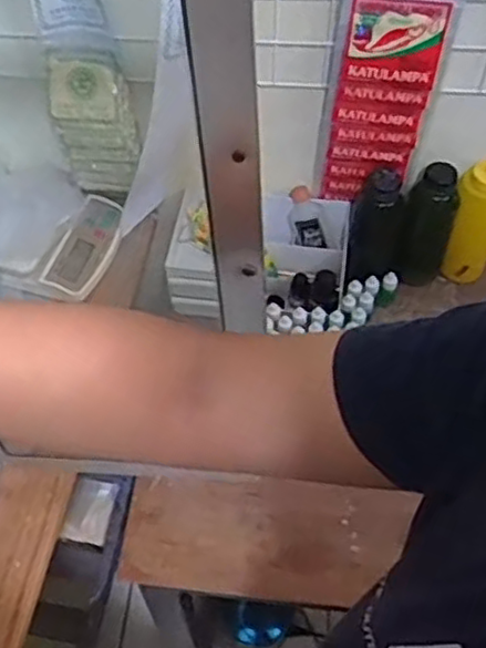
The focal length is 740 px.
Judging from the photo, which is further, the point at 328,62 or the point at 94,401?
the point at 328,62

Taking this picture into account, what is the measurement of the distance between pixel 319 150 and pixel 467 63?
0.632ft

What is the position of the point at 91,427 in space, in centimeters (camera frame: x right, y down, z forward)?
(-8.2, 5.5, 40.1)

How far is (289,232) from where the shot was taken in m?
0.994

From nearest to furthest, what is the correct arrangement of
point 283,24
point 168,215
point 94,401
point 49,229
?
1. point 94,401
2. point 283,24
3. point 49,229
4. point 168,215

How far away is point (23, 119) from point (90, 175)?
0.360 feet

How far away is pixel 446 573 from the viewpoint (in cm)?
31.7

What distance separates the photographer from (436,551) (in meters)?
0.329

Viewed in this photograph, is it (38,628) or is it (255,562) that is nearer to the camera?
(255,562)

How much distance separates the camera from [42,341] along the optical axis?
0.378m

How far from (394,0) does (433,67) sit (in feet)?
0.278

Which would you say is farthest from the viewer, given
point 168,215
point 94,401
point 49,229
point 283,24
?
point 168,215

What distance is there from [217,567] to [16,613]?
21.3cm

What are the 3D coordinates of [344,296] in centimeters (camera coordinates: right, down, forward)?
(13.0, -3.6, 95.5)

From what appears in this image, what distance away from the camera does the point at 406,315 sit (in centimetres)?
98.8

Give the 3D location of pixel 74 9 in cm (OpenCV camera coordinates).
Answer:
(-18.1, -33.9, 76.5)

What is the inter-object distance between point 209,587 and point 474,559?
1.854 feet

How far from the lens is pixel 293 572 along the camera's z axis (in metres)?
0.818

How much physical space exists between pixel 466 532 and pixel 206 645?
3.953 feet

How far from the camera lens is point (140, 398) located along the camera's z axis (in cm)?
40.1

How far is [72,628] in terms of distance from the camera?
3.708 feet

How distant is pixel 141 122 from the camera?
873 mm
